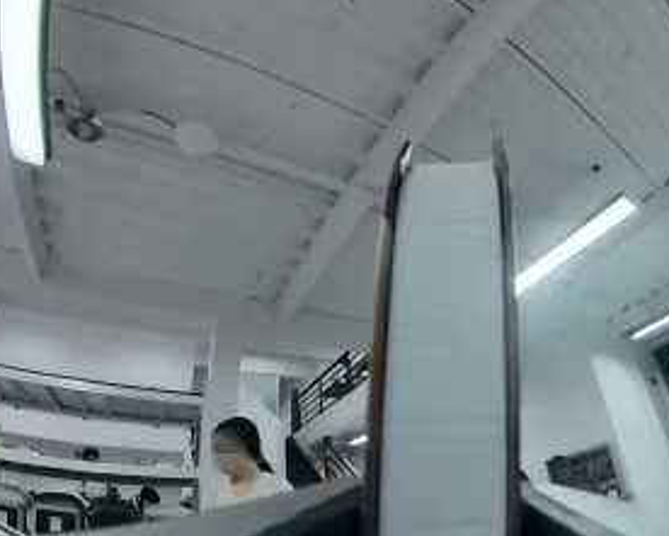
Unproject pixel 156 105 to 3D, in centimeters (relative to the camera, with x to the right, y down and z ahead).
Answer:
(-94.6, -82.3, 186.9)

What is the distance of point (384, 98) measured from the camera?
1817 mm

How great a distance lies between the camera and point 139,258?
2779mm

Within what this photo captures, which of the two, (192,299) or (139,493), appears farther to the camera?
(192,299)

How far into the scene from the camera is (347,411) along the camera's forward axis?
232.62 inches

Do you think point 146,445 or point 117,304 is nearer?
point 117,304

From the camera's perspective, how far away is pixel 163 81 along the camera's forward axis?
1.769 meters

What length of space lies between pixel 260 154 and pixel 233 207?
1.888ft

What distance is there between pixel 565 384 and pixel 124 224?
4.595 meters

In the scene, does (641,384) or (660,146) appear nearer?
(660,146)

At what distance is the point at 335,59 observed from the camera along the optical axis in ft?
5.484

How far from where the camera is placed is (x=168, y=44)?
162.3 cm

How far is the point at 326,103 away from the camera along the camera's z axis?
1.856 m

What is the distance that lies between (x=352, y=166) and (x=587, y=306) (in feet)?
11.039

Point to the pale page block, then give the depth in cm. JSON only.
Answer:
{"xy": [444, 486], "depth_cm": 7.4}

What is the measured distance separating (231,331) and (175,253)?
744mm

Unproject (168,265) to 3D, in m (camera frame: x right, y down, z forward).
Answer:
(-1.264, -0.030, 2.857)

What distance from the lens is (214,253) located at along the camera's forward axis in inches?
109.00
